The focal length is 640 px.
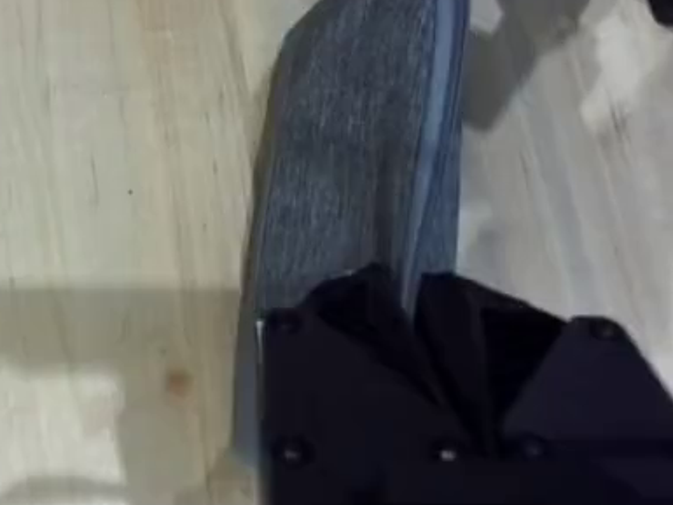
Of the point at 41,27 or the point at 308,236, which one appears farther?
the point at 41,27

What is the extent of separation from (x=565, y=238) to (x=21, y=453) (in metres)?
0.271

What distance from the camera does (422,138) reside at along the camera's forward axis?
19.6 cm

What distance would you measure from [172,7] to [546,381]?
0.776 feet

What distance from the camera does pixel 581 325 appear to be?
173 mm

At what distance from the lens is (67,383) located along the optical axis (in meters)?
0.247

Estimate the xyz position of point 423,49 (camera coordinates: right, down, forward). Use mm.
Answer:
(26, -62, 199)

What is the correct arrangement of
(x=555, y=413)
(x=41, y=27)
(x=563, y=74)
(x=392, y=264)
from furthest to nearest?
(x=563, y=74) → (x=41, y=27) → (x=392, y=264) → (x=555, y=413)

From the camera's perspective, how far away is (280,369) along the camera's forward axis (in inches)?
5.86

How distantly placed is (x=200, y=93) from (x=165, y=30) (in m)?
0.035

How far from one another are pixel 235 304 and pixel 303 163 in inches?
3.40

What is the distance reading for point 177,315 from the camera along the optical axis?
10.49 inches

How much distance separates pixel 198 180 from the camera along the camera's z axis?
0.281 metres

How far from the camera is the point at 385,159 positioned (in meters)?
0.201

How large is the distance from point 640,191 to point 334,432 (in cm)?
28.5

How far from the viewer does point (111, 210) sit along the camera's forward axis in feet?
0.871

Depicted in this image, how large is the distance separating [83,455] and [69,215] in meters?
0.098

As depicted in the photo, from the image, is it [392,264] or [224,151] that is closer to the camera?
[392,264]

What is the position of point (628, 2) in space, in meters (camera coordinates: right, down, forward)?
(0.164, -0.143, 0.385)

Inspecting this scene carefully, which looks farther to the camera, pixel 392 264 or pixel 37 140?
pixel 37 140

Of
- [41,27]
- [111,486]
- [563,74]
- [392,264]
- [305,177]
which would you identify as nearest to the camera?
[392,264]

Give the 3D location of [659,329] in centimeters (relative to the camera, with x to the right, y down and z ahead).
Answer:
(16.0, 3.8, 34.5)

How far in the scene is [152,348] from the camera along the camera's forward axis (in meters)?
0.260
